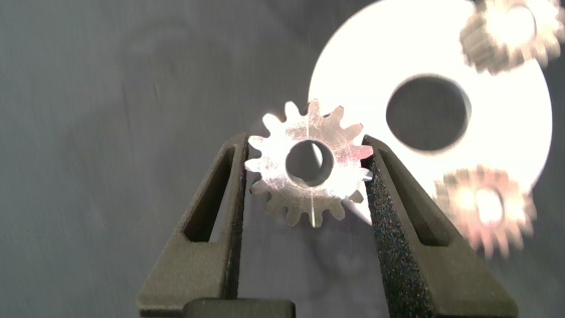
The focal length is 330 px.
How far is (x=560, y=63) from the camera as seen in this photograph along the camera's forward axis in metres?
0.201

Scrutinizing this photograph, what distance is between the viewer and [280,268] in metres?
0.195

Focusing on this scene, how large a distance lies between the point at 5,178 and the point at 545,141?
1.075 ft

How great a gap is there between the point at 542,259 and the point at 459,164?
75mm

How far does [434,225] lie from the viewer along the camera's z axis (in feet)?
0.278

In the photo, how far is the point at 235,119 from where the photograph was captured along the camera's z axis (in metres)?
0.198

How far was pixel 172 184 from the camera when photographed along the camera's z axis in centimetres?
19.6

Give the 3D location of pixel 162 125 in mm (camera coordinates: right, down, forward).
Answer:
(-73, -21, 197)

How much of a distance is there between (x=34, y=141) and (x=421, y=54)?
24.3 centimetres

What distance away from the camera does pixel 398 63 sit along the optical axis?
19.6cm

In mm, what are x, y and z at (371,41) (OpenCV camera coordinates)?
(53, -70, 195)

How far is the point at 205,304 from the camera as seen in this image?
0.061m

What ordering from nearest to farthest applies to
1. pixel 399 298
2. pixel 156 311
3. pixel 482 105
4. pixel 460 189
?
pixel 156 311
pixel 399 298
pixel 460 189
pixel 482 105

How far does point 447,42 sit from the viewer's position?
0.641ft

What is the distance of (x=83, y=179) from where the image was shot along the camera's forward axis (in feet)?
0.642

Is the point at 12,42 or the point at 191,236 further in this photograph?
the point at 12,42

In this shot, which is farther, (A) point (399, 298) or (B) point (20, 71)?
(B) point (20, 71)

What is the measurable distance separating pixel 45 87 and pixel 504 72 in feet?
0.909

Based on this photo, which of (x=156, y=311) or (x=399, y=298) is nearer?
(x=156, y=311)

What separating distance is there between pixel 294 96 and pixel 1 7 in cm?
19.4

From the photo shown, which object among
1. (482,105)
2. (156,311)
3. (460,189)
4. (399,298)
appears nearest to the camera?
(156,311)

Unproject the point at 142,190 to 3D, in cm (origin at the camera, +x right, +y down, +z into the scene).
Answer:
(-8.5, 1.9, 19.5)

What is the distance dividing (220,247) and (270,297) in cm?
14.1
